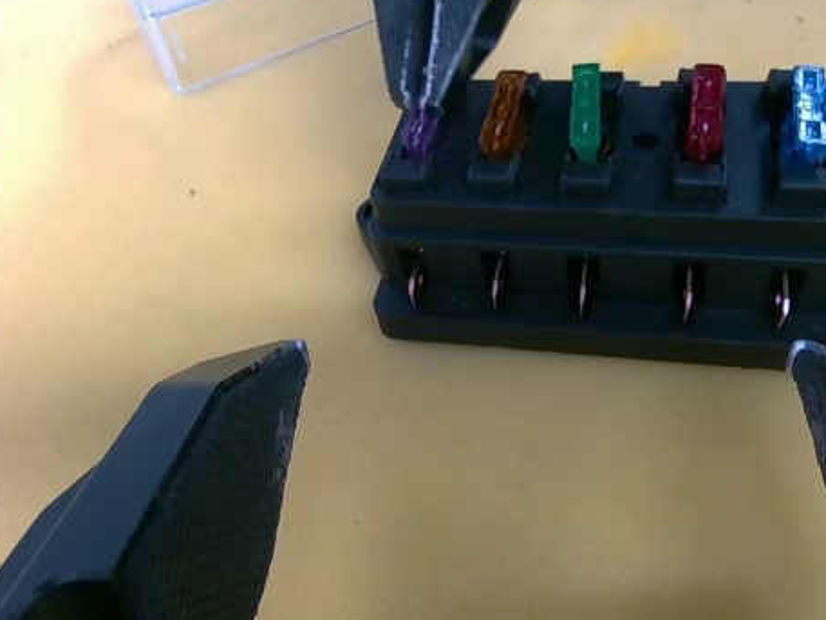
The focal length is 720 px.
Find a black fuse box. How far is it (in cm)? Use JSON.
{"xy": [644, 250], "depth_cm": 11.7}
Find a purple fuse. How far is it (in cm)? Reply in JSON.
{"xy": [422, 123], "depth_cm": 12.0}
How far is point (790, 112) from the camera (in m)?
0.117
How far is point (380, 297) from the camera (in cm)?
13.2
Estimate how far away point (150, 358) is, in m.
0.137
